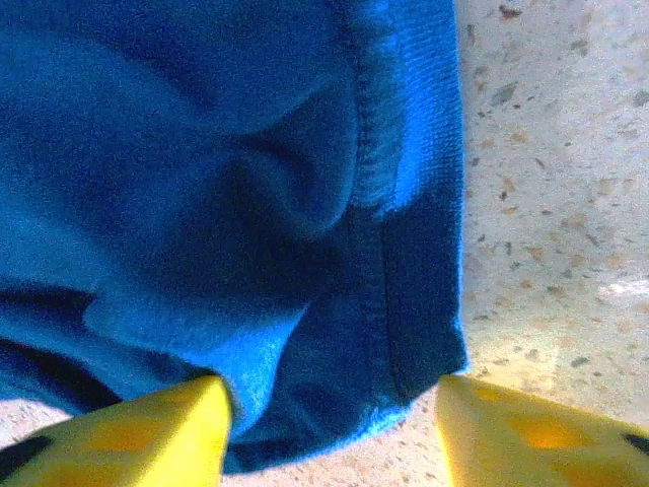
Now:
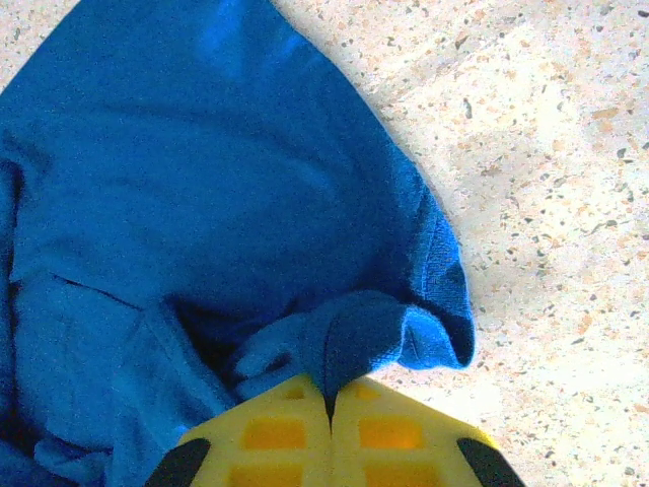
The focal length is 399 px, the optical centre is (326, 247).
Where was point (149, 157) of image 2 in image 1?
out of view
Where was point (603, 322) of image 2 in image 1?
out of view
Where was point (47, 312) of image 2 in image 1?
out of view
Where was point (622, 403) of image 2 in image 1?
out of view
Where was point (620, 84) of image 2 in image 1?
out of view
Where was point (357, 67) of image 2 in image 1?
out of view
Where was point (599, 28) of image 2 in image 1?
out of view
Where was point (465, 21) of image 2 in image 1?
out of view
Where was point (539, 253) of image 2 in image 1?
out of view
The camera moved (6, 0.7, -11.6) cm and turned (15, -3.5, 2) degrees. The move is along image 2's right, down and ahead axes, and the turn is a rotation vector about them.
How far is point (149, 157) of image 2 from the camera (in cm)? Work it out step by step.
In image 1: out of view, so can't triangulate
Estimated depth ≈ 19.6 cm
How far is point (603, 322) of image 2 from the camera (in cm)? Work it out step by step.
In image 1: out of view, so can't triangulate
Estimated depth ≈ 14.7 cm
